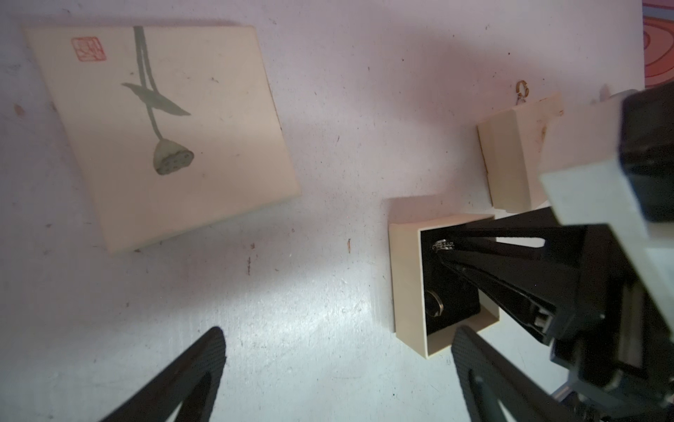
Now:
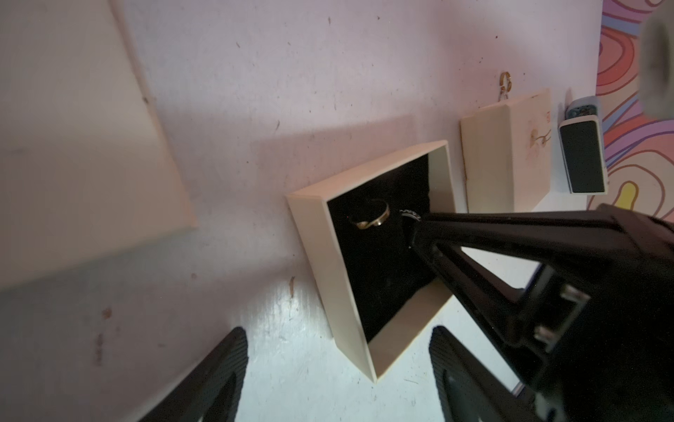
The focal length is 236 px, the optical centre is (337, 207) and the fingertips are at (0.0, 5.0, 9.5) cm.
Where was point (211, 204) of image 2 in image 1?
[302, 187]
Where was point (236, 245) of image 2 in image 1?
[314, 213]
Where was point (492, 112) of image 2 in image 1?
[501, 116]
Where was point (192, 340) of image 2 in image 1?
[291, 270]
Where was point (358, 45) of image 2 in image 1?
[389, 81]
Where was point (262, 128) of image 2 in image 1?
[329, 141]
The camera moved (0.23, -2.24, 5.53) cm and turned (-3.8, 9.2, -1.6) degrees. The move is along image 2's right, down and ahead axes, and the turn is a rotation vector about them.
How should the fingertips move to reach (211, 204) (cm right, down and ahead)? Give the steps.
In image 1: (302, 187)
Lens distortion: small
With the camera's turn undone = (302, 187) rotated by (3.8, -9.2, 1.6) degrees = (262, 168)
Shift in x = 262 - 211 = 51 px
Pixels from centre = 262 - 337 = -75 px
Depth = (focal length * move right - pixels from centre * move ahead) / shift = (236 * 0.23 - (-75) * 5.53) / 51 = (54.28 - (-414.75)) / 51 = 469.03 / 51 = 9.2 cm
Right of the camera = (x - centre x) * depth / focal length = (211 - 337) * 9.2 / 236 = -4.9 cm
Down from the camera = (y - centre y) * depth / focal length = (204 - 207) * 9.2 / 236 = -0.1 cm
From the fingertips = (right, down, depth) - fingertips = (-4.9, -0.1, 9.2) - (0.0, 5.0, 9.5) = (-4.9, -5.1, -0.3) cm
Between the fingers? no
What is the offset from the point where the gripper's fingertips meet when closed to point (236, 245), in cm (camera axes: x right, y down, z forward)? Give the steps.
In image 1: (314, 213)
Lens distortion: small
With the camera's turn undone = (314, 213) rotated by (3.8, -9.2, 1.6) degrees = (275, 196)
Shift in y = 196 - 245 = -49 px
Pixels from centre = 196 - 207 = -11 px
Depth = (focal length * move down - pixels from centre * move ahead) / shift = (236 * (-2.24) - (-11) * 5.53) / (-49) = (-528.64 - (-60.83)) / (-49) = -467.81 / (-49) = 9.5 cm
Right of the camera = (x - centre x) * depth / focal length = (236 - 337) * 9.5 / 236 = -4.1 cm
Down from the camera = (y - centre y) * depth / focal length = (245 - 207) * 9.5 / 236 = 1.5 cm
From the fingertips = (right, down, depth) - fingertips = (-4.1, 1.5, 9.5) - (0.0, 5.0, 9.5) = (-4.1, -3.5, 0.0) cm
Between the fingers? no
